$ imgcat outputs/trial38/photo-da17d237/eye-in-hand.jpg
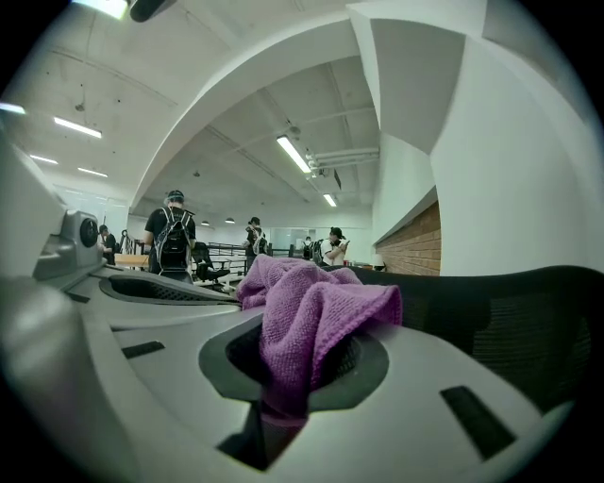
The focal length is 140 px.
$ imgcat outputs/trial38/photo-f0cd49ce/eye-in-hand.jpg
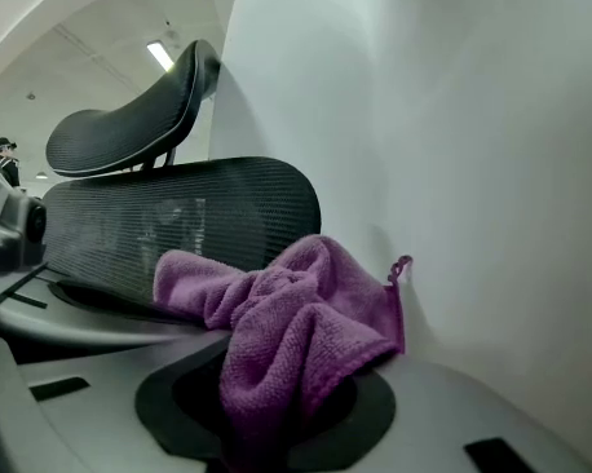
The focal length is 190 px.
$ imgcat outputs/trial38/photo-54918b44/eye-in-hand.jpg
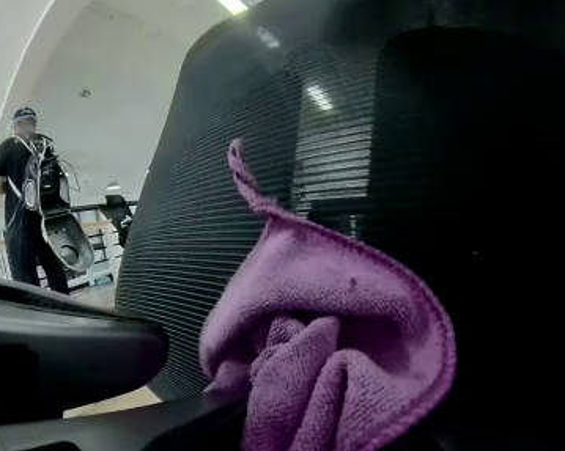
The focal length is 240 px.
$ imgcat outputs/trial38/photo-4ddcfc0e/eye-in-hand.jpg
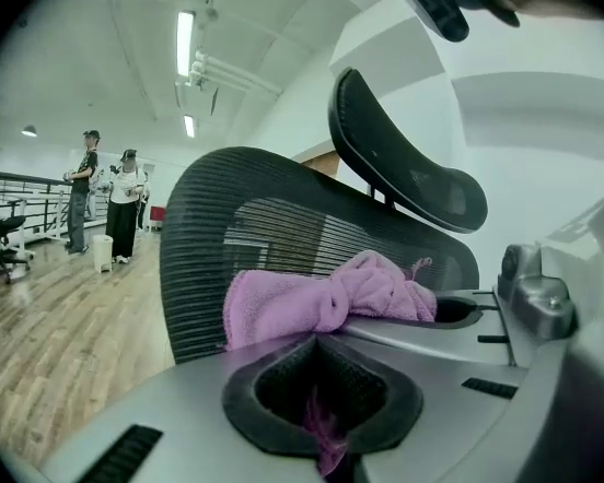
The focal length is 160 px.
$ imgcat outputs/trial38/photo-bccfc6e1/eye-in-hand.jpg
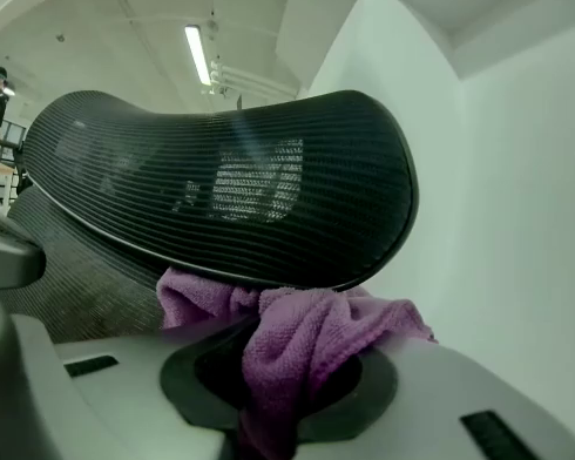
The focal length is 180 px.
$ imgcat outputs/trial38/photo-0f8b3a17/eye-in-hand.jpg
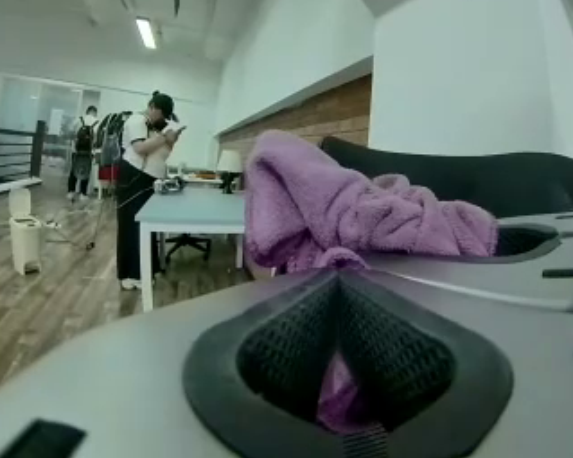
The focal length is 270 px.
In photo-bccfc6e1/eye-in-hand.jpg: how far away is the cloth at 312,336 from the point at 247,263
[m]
About 0.06 m apart.
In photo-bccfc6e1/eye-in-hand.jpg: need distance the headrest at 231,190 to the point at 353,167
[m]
0.08 m or so.
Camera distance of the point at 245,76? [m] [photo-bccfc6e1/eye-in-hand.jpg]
About 1.97 m from the camera.
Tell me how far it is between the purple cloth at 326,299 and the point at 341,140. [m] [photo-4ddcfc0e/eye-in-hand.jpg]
Looks like 0.13 m.
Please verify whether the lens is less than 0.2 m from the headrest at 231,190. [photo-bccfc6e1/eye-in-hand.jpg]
Yep
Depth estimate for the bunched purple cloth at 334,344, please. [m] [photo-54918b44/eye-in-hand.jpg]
0.07 m, roughly.
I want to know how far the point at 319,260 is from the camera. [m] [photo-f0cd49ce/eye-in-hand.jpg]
Its depth is about 0.11 m.
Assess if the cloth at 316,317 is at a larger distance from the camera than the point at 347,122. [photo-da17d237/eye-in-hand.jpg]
Nope
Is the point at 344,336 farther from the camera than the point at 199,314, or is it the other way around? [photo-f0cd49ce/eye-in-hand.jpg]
The more distant is the point at 199,314.
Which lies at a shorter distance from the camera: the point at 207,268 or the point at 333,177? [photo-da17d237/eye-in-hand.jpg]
The point at 207,268, by the look of it.
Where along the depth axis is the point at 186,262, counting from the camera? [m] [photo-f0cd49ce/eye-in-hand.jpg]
Roughly 0.12 m from the viewpoint.
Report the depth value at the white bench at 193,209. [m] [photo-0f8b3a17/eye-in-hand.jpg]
I'd estimate 1.64 m.
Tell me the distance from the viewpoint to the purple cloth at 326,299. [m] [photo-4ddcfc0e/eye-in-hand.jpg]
0.11 m or so.
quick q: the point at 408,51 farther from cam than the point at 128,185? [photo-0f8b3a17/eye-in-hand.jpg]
Nope
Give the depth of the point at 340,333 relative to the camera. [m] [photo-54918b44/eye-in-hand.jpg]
Approximately 0.08 m.
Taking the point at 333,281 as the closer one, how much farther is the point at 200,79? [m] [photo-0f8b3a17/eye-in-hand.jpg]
by 3.97 m
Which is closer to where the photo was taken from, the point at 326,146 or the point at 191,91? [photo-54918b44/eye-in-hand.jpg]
Pretty sure it's the point at 326,146.
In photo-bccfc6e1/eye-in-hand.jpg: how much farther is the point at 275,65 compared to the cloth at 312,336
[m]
Around 1.92 m deeper.
